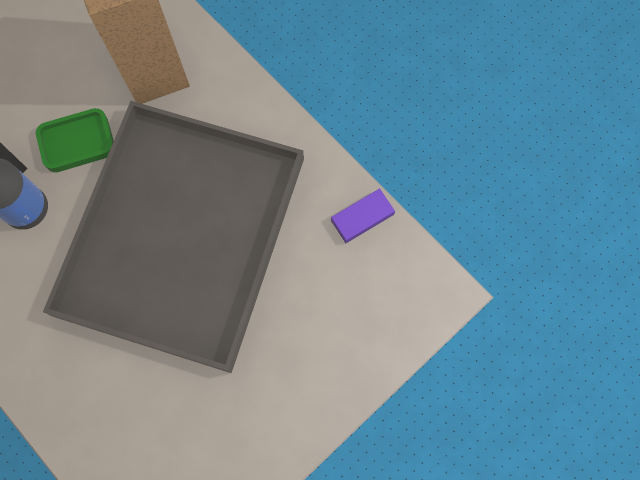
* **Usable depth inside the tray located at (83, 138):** 1 centimeter
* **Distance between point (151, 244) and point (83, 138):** 18 centimeters
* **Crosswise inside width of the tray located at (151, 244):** 23 centimeters
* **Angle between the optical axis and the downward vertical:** 16 deg
